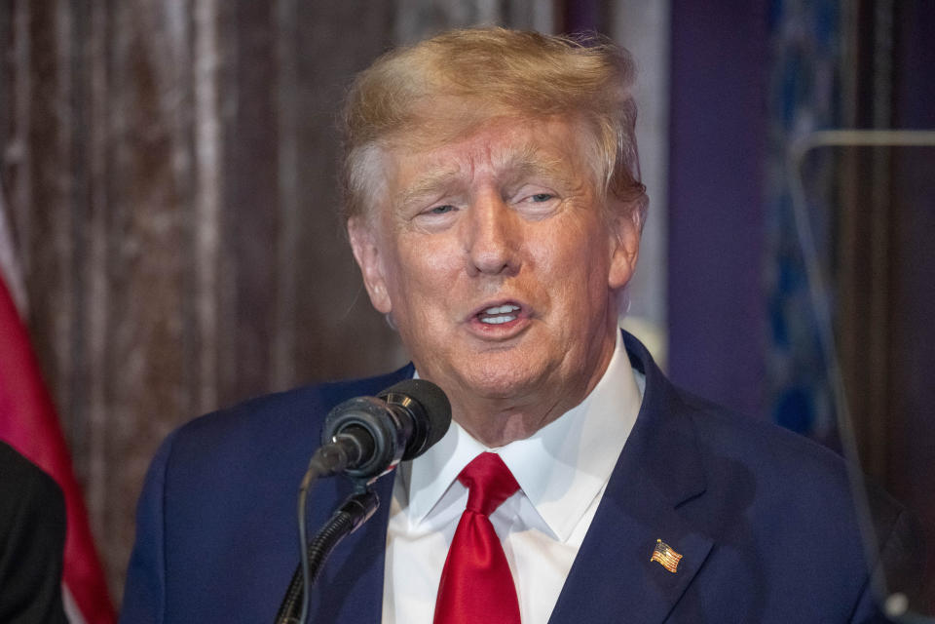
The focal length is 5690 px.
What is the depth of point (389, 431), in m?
3.410
